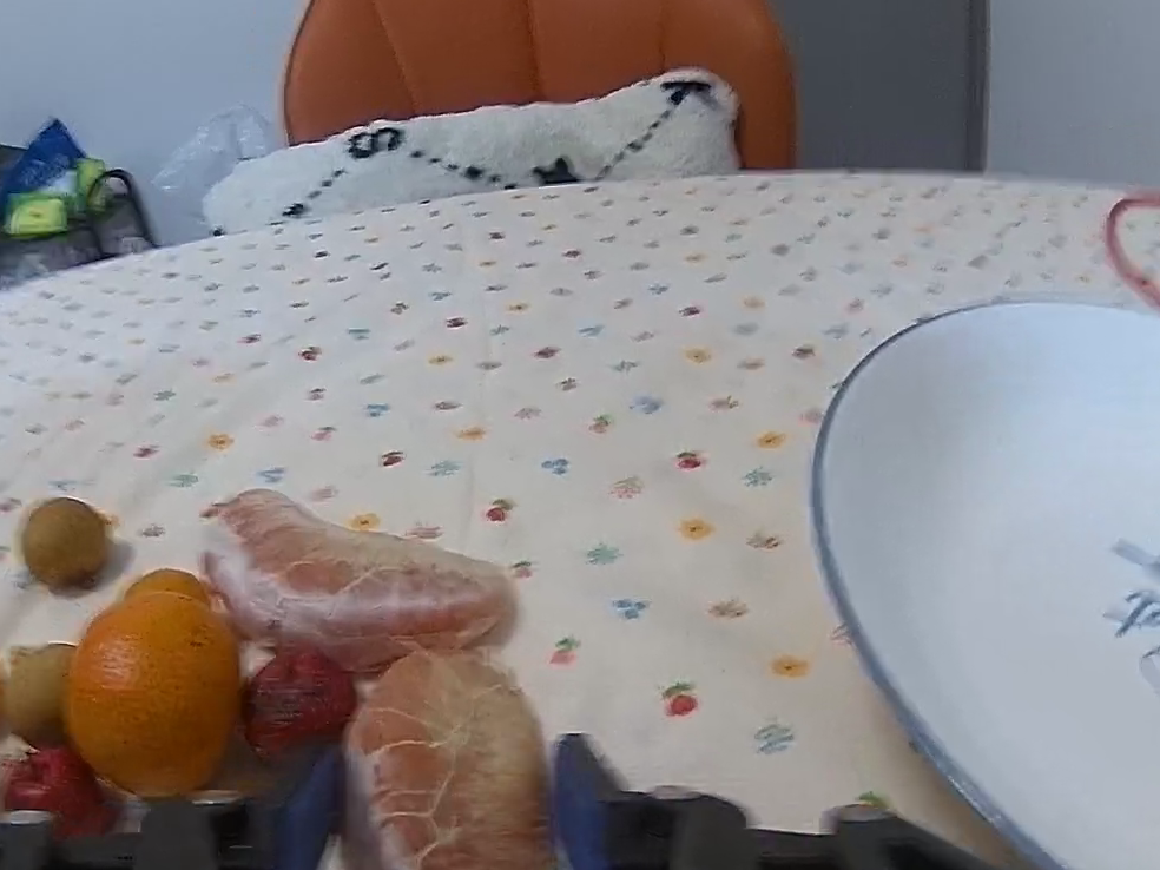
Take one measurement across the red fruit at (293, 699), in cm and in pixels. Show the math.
Physical size ≈ 2.3 cm
Edges: (245, 713), (353, 684)
Apparent size = √((353 - 245)² + (713 - 684)²) = 112 px
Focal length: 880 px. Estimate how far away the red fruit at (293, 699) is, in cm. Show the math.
Distance from the camera = focal length · physical size / apparent size = 880 · 2.3 / 112 = 18.1 cm
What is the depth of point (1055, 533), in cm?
18.5
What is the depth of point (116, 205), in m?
1.768
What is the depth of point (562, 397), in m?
0.276
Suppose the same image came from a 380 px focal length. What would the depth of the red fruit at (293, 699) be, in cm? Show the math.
Distance from the camera = focal length · physical size / apparent size = 380 · 2.3 / 112 = 7.8 cm
